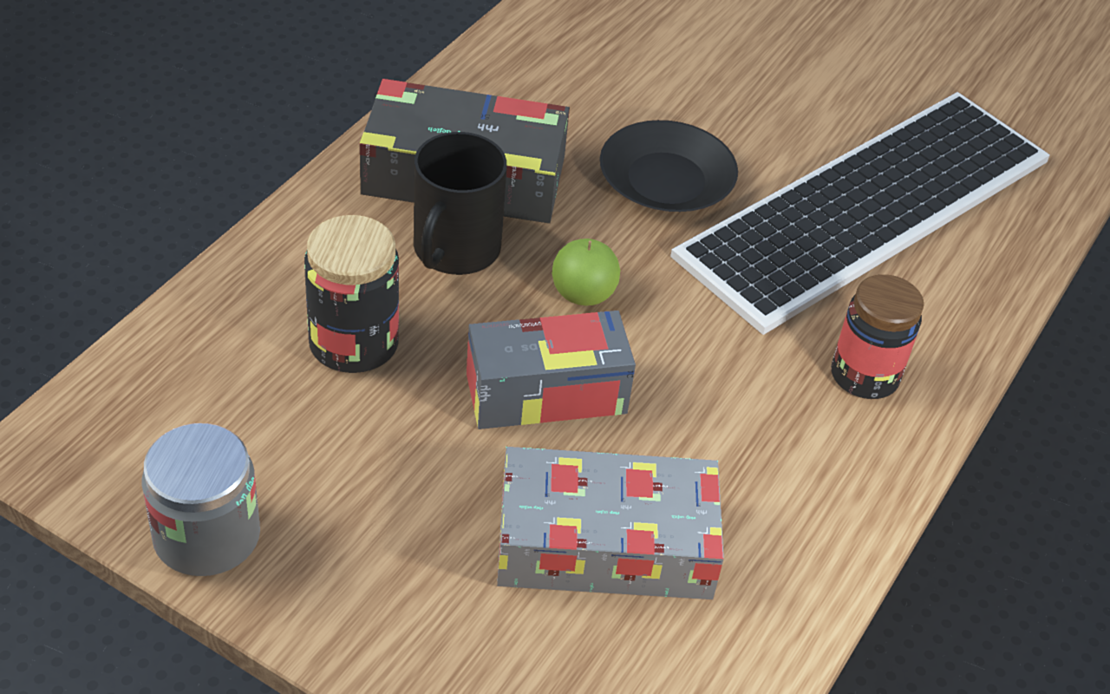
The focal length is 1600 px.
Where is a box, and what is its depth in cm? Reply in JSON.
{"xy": [486, 116], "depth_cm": 159.6}
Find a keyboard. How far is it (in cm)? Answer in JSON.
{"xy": [857, 211], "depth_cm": 161.7}
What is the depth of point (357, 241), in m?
1.37
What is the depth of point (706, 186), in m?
1.64
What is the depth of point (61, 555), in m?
2.04
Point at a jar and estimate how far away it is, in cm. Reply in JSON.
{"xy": [352, 293], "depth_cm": 135.9}
